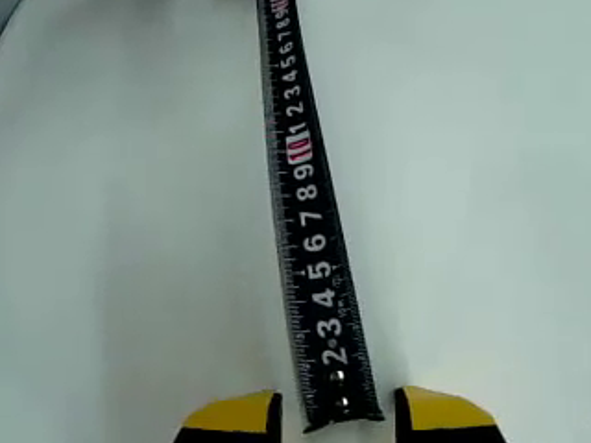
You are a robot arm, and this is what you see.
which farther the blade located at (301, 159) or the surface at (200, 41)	the surface at (200, 41)
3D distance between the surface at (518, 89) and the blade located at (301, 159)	11.5 cm
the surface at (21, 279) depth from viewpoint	16.7 cm
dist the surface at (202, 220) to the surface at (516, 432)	15.2 cm
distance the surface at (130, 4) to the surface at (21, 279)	19.6 cm
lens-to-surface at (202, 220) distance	16.2 cm
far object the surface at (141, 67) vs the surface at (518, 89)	the surface at (141, 67)
